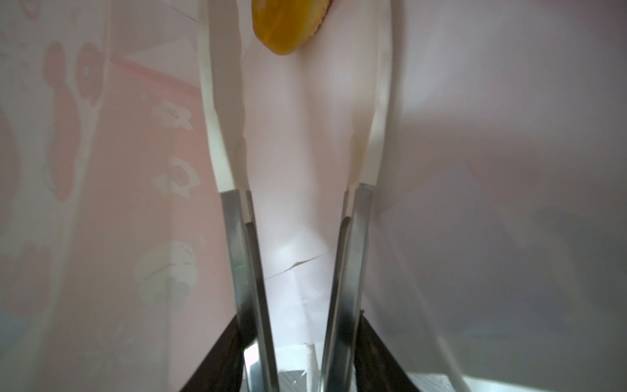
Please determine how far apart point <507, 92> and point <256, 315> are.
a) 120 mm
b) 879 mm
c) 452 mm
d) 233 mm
a
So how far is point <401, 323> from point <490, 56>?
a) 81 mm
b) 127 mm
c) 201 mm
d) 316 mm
b
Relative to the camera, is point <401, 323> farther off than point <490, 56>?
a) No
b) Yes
b
